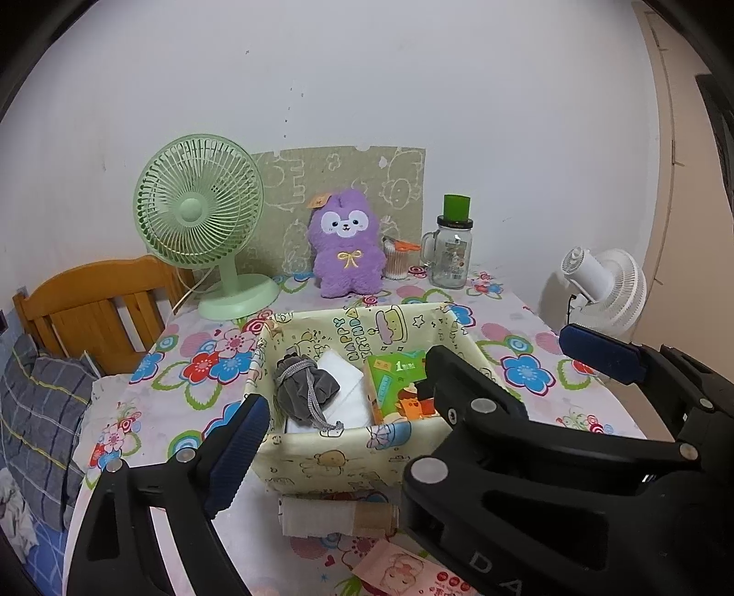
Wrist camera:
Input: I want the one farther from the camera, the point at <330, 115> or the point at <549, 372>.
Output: The point at <330, 115>
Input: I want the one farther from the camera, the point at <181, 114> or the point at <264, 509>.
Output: The point at <181, 114>
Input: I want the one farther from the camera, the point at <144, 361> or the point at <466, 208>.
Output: The point at <466, 208>
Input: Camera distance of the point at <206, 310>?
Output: Around 47.6 cm
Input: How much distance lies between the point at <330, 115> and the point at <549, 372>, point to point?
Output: Around 61.9 cm
